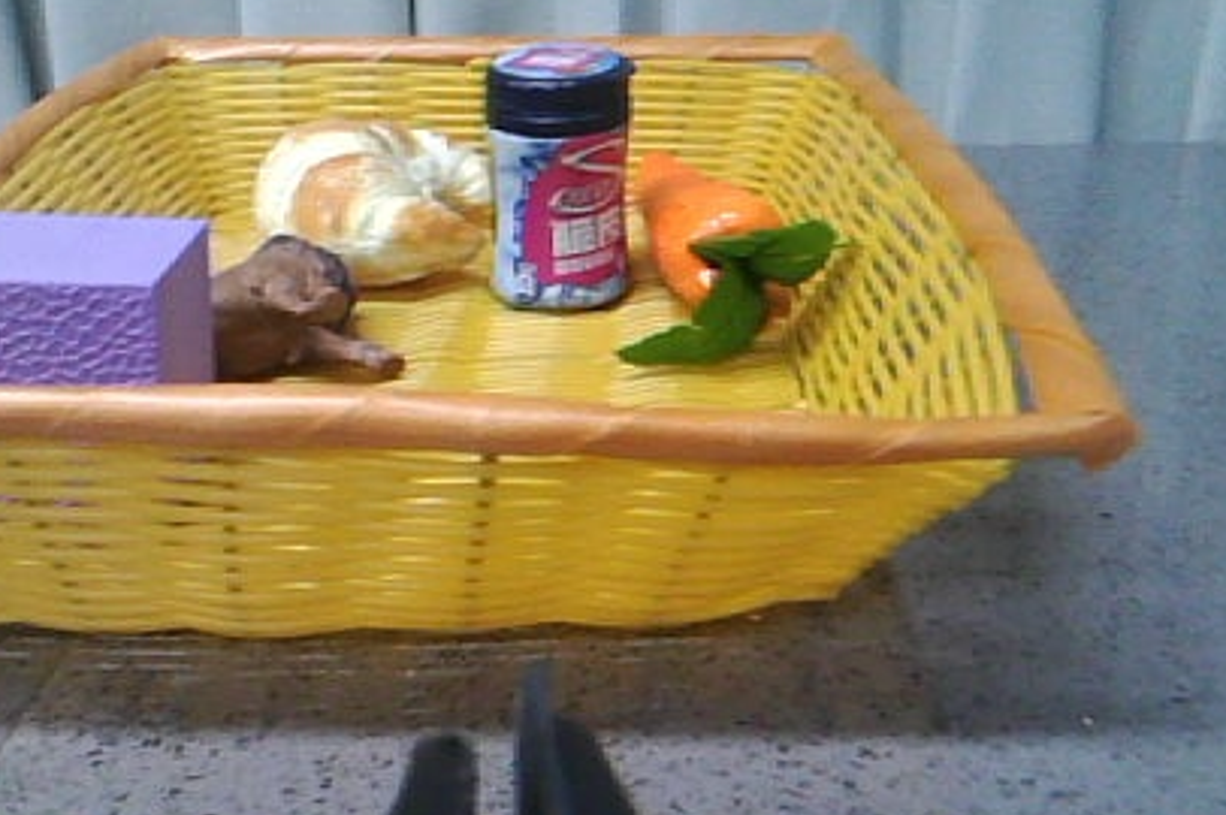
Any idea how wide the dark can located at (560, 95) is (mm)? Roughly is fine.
41
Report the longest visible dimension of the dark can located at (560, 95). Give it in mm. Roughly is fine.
86
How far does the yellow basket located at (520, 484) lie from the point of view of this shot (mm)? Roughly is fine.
255
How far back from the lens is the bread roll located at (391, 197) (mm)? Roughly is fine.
500
